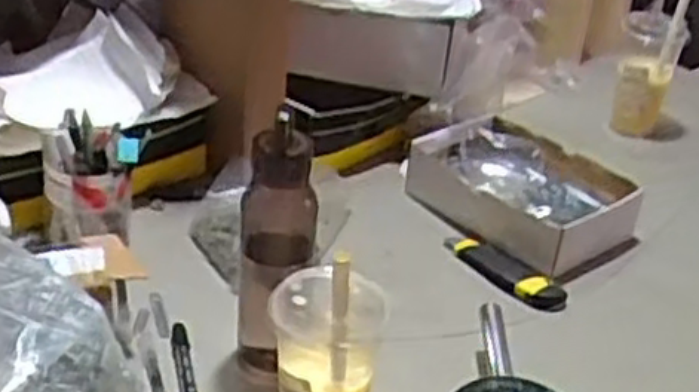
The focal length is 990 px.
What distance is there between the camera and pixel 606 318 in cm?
107.7

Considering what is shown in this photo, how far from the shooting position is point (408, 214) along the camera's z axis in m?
1.170

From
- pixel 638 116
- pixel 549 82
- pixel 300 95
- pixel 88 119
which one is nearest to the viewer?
pixel 88 119

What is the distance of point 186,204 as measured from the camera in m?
1.132

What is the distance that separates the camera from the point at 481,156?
3.853 feet

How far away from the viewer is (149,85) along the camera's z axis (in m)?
1.090

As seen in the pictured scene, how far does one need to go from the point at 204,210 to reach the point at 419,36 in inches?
13.77

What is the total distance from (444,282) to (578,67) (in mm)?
662

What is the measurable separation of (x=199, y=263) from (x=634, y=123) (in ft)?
2.218

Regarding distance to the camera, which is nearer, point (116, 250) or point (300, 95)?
point (116, 250)

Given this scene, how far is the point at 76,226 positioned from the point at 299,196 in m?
0.303

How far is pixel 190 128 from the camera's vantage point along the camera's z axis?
1.132 meters

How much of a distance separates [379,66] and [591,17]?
479 millimetres

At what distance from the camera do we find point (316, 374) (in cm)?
74.7

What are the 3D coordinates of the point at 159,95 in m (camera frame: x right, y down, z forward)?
(-0.209, -0.110, 1.095)

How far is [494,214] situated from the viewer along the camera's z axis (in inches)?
46.49

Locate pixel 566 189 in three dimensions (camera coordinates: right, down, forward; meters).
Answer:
(0.256, -0.008, 1.181)

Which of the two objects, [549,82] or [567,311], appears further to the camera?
[549,82]

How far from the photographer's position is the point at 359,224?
1.118 metres

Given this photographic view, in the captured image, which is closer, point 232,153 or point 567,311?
point 567,311

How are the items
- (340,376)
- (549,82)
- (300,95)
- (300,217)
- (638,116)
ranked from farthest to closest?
1. (549,82)
2. (638,116)
3. (300,95)
4. (300,217)
5. (340,376)

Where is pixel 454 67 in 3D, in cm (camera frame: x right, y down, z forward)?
(13.3, -16.3, 126.5)

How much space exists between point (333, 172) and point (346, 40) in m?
0.162
